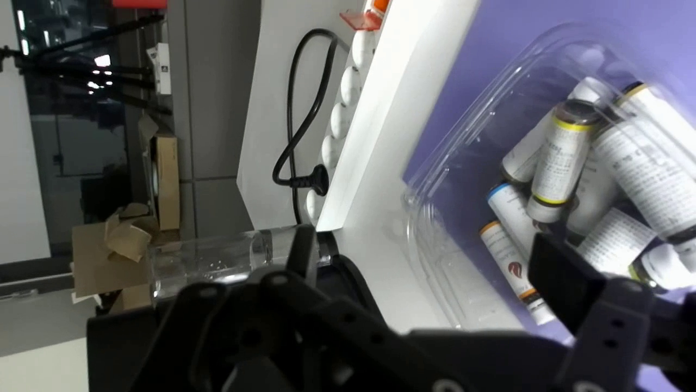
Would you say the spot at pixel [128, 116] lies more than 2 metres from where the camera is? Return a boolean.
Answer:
false
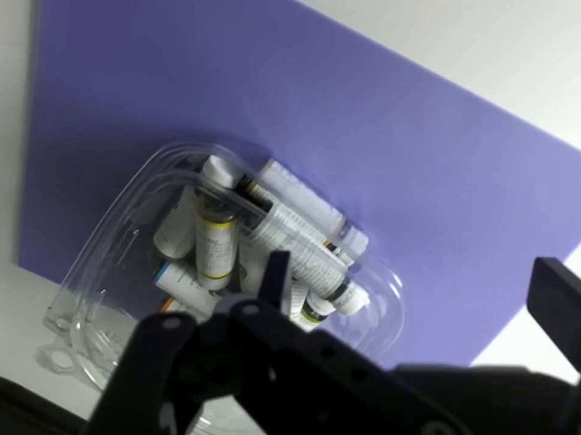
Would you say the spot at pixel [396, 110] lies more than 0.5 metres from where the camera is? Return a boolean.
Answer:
false
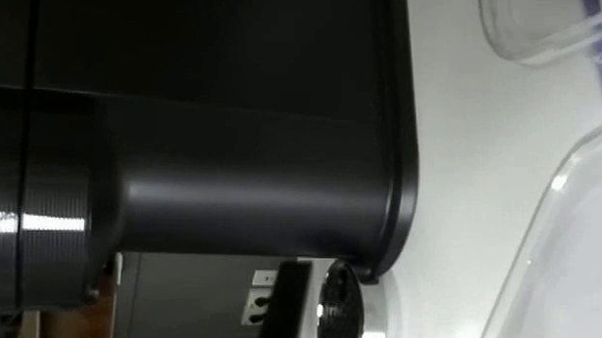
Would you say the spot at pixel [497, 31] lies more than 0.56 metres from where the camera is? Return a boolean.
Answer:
false
